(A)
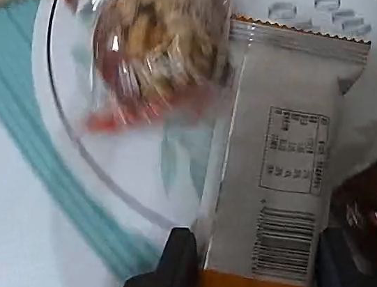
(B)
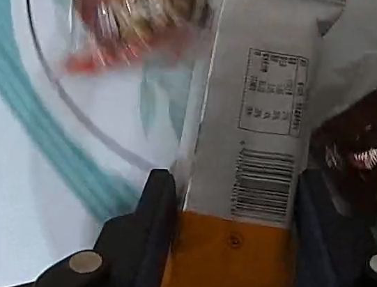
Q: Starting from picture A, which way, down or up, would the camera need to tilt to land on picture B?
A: down
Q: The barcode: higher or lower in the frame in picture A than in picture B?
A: lower
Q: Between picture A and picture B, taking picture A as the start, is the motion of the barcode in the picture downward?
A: no
